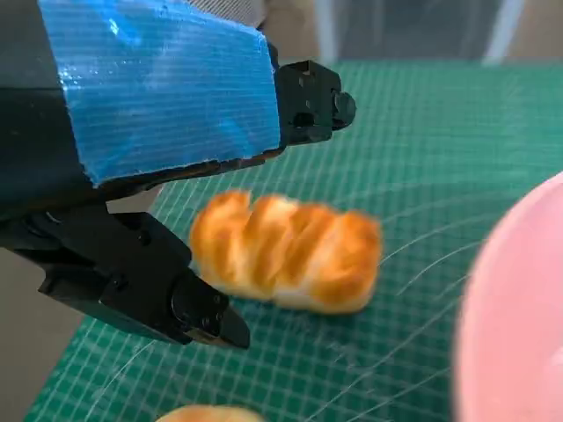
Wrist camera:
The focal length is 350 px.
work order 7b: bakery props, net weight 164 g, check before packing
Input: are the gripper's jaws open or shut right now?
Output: open, jaws apart
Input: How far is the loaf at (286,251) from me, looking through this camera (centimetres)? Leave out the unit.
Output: 17.9
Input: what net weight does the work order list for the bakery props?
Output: the work order lists a net weight of 164 g.
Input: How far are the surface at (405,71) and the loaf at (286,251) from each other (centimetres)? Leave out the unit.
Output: 23.6
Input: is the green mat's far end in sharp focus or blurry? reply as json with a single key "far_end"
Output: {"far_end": "blurry"}
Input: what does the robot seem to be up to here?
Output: probably picking up bread
